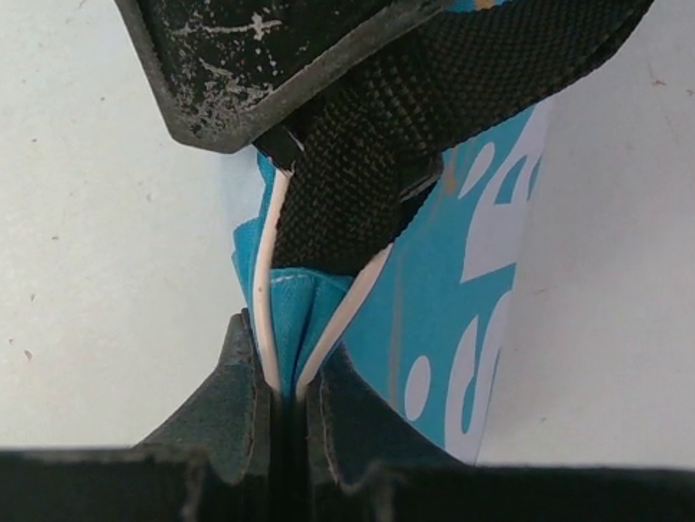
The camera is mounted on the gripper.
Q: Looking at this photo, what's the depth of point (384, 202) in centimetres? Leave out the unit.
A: 9.2
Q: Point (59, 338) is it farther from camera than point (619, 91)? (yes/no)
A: no
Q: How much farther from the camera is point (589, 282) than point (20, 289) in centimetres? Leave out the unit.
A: 8.4
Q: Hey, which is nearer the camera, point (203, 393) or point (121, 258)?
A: point (203, 393)
